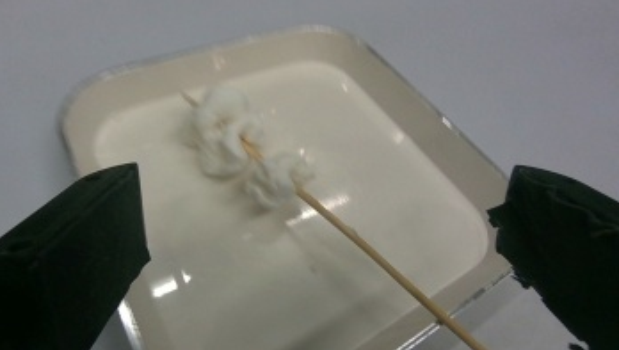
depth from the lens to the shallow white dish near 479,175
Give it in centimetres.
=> The depth is 17.1 centimetres.
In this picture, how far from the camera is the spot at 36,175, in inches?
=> I'd estimate 5.8 inches.
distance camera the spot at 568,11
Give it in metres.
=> 0.313 metres.
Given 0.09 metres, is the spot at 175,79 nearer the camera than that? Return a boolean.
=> false
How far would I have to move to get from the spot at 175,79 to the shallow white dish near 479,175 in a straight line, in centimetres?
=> Estimated: 14.4 centimetres.
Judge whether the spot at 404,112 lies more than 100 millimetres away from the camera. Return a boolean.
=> true
